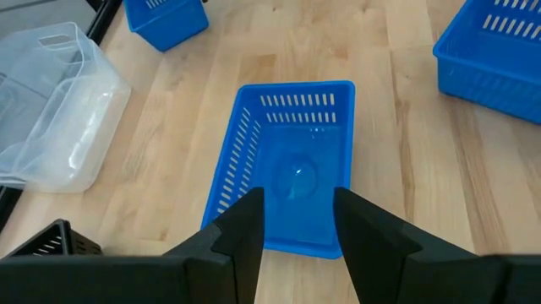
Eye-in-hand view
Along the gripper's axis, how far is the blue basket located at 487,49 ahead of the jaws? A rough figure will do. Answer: 0.21 metres
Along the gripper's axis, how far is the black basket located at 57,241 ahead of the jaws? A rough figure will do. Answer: 0.13 metres
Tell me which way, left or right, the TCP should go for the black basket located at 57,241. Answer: left
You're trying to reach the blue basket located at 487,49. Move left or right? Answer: right
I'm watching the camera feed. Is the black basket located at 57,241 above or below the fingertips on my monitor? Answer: below
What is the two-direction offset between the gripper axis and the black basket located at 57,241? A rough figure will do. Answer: left: 0.22 metres; down: 0.12 metres
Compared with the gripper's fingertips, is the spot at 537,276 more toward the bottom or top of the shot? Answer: bottom
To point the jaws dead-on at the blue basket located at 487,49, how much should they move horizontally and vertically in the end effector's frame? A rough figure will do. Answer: right: 0.21 metres; up: 0.06 metres
